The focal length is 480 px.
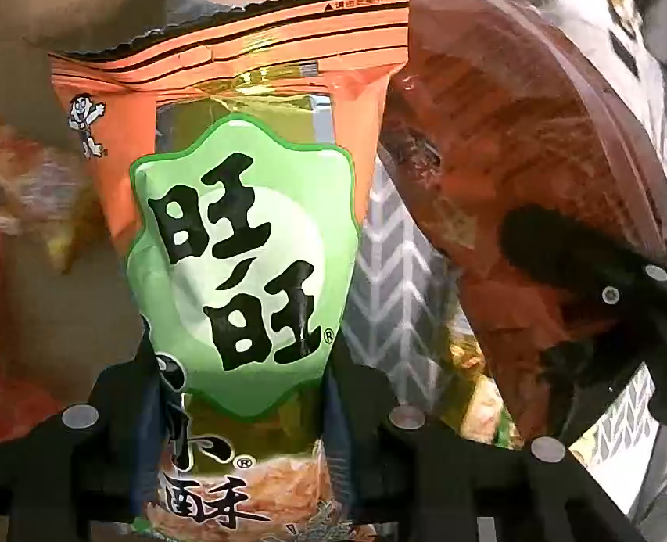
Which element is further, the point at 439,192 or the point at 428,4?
the point at 439,192

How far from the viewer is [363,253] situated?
33.7 centimetres

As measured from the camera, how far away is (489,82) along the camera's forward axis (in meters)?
0.12

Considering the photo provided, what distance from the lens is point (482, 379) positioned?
34.0cm

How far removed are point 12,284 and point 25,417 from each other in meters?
0.08

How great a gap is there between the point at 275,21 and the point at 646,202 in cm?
11.2

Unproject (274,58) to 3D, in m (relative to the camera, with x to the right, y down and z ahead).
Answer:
(-0.011, -0.041, 0.087)

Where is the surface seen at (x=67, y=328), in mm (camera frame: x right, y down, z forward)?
(-153, 38, 248)

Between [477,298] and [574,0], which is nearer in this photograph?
[477,298]

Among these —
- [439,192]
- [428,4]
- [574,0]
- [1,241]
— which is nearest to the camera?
[428,4]

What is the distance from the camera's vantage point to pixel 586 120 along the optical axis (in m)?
0.12

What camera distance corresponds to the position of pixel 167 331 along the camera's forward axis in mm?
91

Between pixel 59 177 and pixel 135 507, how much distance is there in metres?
0.20

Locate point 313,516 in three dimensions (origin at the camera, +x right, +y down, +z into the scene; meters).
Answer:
(-0.002, 0.061, 0.109)

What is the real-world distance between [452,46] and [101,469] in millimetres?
128

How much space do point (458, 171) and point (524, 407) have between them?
3.09 inches

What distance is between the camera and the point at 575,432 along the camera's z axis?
13.2cm

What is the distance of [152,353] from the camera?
100 millimetres

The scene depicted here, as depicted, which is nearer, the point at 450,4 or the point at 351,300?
the point at 450,4

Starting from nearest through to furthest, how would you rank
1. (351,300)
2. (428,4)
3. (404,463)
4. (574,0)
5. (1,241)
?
(404,463), (428,4), (1,241), (351,300), (574,0)

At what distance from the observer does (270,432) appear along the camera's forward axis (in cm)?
9.9

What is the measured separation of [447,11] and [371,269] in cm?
23.3

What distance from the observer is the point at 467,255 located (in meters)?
0.14
